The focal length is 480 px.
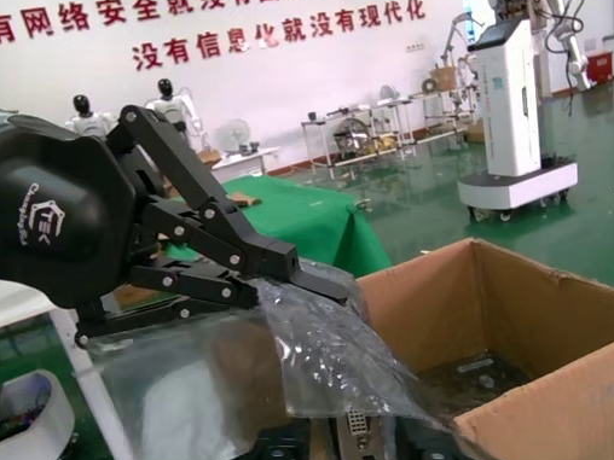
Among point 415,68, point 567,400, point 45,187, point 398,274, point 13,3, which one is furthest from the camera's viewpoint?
point 415,68

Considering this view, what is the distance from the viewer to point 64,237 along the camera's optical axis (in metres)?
0.201

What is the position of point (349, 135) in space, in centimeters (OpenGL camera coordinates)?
(51.3, 111.4, -564.2)

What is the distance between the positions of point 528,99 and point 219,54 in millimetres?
3686

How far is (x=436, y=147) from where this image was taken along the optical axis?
586.0 centimetres

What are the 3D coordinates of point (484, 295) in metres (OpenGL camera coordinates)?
(0.197, -0.073, -0.517)

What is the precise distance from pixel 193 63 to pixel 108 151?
5626 mm

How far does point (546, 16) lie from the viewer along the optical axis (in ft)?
8.883

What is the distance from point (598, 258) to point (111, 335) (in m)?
2.502

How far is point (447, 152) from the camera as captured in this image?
18.277 ft

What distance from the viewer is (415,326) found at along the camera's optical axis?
1.679 feet

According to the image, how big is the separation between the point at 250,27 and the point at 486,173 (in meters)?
3.530

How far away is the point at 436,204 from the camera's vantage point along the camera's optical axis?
370.6 cm

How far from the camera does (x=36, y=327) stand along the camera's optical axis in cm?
313.7

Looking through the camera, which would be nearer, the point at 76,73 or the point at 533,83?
the point at 533,83

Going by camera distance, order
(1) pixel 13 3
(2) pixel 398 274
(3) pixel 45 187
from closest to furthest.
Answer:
1. (3) pixel 45 187
2. (2) pixel 398 274
3. (1) pixel 13 3

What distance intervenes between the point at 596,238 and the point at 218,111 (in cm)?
425.4

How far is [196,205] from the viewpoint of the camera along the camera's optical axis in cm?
20.1

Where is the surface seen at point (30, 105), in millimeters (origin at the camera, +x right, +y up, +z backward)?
(-2871, 1294, -5068)

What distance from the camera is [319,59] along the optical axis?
567.7 centimetres

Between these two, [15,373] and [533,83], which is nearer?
[15,373]

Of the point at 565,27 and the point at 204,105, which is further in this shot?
the point at 204,105

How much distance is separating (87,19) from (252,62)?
173.4 cm
